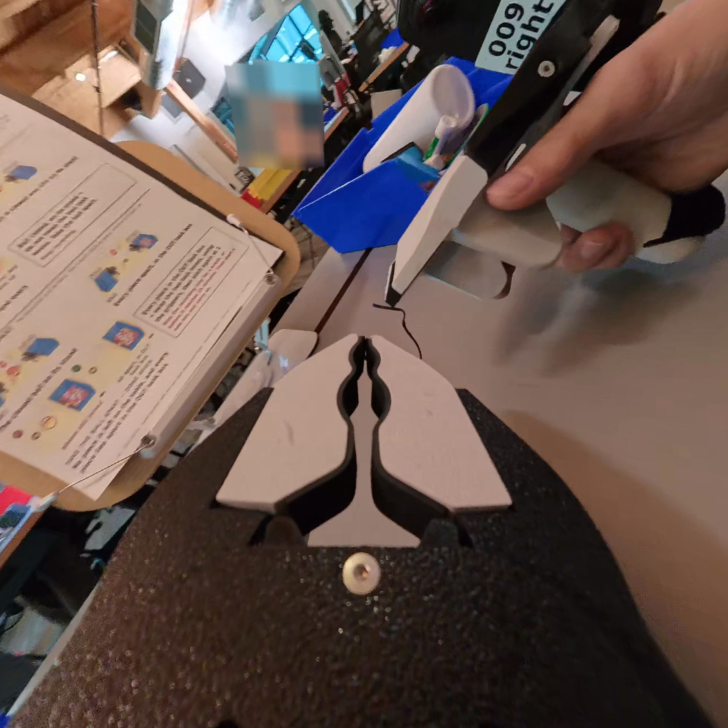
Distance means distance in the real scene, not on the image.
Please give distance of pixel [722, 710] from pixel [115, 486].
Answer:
around 36.0 cm
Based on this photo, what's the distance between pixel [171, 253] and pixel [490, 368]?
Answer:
around 32.7 cm
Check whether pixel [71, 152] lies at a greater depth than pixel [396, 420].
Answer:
yep
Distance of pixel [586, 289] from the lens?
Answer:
around 19.4 cm
